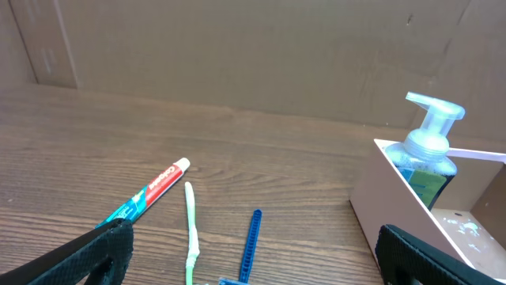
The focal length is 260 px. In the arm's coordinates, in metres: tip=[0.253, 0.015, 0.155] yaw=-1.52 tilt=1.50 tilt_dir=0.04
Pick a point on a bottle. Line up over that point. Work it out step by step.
Bottle: at (417, 155)
Going straight down, the gripper lands: below the image
Offset right in the image ≈ 0.192 m
Offset up in the image ≈ 0.174 m
Image right, in the arm's axes = (cos(yaw), sin(yaw)) = (cos(-1.52), sin(-1.52)) = (0.051, -0.999)
Image up, in the arm's axes = (-sin(yaw), cos(yaw)) = (0.999, 0.051)
Move = offset right * image right + offset up * image up = 0.192 * (0.051, -0.999) + 0.174 * (0.999, 0.051) = (0.184, -0.183) m
Goal = tip + move = (0.253, 0.015) + (0.184, -0.183) = (0.437, -0.168) m
Distance to move = sqrt(0.184^2 + (-0.183)^2) = 0.260 m
Lined up before the move (within 0.02 m)? 0.260 >= 0.02, so no
